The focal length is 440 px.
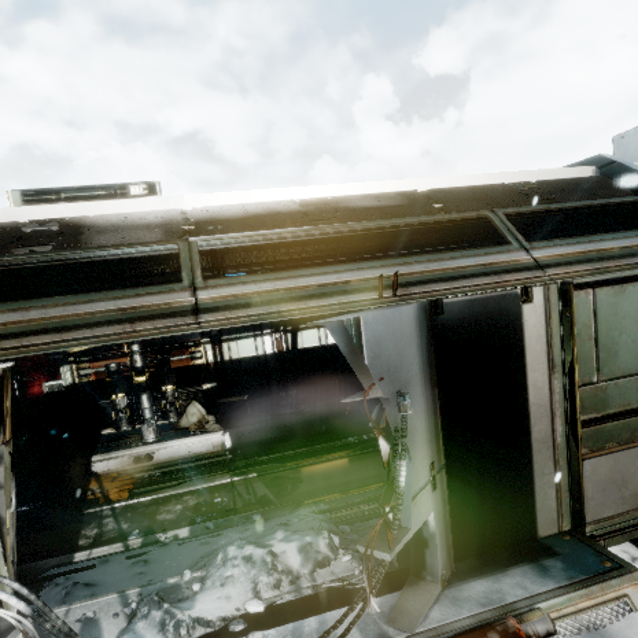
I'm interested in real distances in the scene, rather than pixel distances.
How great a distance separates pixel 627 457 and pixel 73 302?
5756 mm

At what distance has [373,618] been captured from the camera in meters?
3.72

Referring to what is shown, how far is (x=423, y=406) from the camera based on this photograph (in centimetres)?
383

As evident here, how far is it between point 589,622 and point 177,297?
4.60 m

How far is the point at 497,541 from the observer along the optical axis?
4444 mm

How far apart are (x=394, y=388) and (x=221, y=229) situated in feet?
11.5

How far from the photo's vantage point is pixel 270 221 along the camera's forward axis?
6.06 m

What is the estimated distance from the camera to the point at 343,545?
192 inches

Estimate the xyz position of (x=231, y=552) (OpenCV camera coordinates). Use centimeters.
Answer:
(-95, 253, 458)

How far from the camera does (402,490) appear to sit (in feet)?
11.0

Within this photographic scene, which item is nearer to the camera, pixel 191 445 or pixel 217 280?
pixel 217 280

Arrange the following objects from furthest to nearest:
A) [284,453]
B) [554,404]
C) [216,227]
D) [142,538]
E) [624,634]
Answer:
1. [284,453]
2. [142,538]
3. [216,227]
4. [554,404]
5. [624,634]

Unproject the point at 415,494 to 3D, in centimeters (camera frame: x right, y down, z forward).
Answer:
(80, 148, 360)

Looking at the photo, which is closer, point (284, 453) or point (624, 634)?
point (624, 634)

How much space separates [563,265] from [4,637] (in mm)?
5840

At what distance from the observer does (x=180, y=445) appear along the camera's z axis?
31.9ft

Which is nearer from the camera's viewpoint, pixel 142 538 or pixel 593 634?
pixel 593 634

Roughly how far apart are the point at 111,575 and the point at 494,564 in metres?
4.73

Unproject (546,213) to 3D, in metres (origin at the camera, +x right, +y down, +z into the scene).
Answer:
(3.27, -1.50, 6.46)

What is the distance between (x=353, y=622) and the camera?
134 inches

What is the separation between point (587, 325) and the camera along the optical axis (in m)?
4.44

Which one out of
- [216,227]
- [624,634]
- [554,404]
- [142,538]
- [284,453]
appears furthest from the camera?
[284,453]

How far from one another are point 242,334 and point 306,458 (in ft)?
14.5
